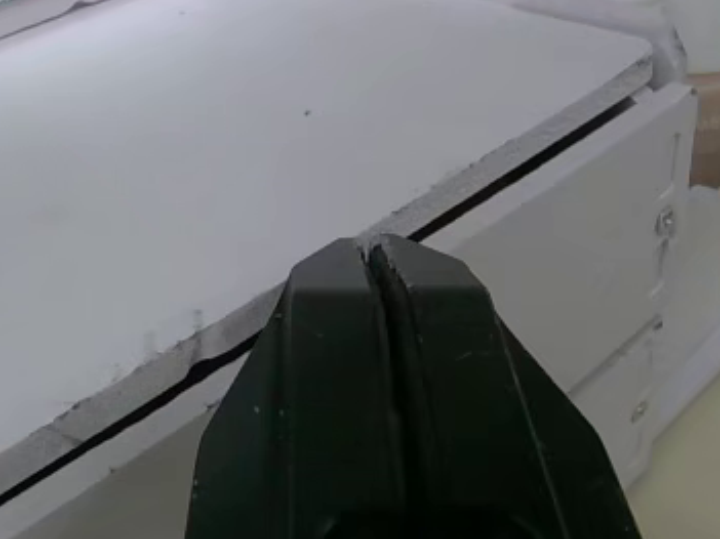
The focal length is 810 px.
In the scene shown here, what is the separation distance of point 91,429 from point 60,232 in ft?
0.12

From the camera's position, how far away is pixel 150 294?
0.338ft

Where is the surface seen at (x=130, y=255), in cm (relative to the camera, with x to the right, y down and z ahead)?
(-3.2, -0.2, 11.1)

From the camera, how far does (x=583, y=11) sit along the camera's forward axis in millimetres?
154

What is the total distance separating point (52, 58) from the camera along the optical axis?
17.5 centimetres

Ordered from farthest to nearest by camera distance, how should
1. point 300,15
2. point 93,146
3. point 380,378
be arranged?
point 300,15 → point 93,146 → point 380,378

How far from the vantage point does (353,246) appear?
4.02 inches

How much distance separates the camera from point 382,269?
0.302 feet

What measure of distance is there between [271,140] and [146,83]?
0.140ft

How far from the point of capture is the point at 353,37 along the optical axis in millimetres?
163

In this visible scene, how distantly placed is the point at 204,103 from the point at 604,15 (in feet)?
0.25

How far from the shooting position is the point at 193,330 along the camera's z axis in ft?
0.32

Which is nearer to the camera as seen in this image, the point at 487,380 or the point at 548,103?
the point at 487,380

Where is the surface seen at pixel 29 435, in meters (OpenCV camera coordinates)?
(-0.036, 0.018, 0.087)

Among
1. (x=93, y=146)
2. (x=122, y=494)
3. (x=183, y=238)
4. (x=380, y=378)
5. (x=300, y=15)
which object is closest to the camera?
(x=380, y=378)

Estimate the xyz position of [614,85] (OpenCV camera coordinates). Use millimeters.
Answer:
(42, -31, 136)

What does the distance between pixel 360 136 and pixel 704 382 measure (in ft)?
0.48

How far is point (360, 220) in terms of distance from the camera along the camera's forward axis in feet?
0.36

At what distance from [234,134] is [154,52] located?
0.160 ft

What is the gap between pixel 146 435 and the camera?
0.09 meters

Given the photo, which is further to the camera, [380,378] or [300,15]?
[300,15]

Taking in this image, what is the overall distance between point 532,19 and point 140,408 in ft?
0.36
